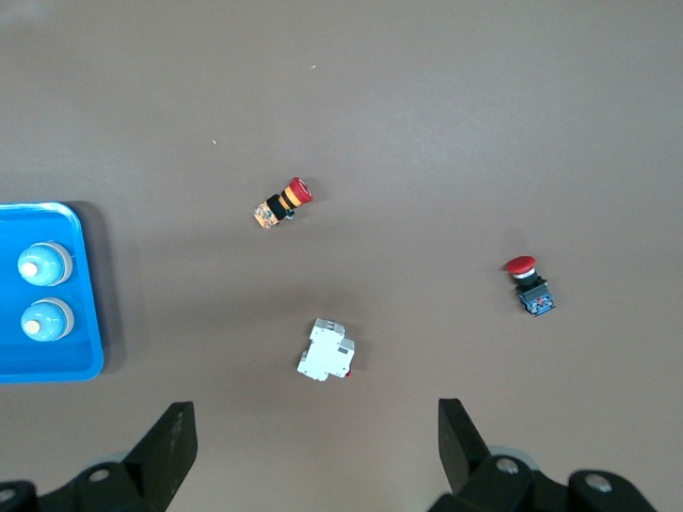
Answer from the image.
depth at the point at (x=425, y=105) (centimetres) = 54
the point at (x=417, y=441) range from camera (centimetres) = 64
distance from camera to the point at (x=451, y=362) (centimetres) = 61
camera distance difference the point at (x=27, y=402) vs the point at (x=623, y=136) (centimetres) = 12
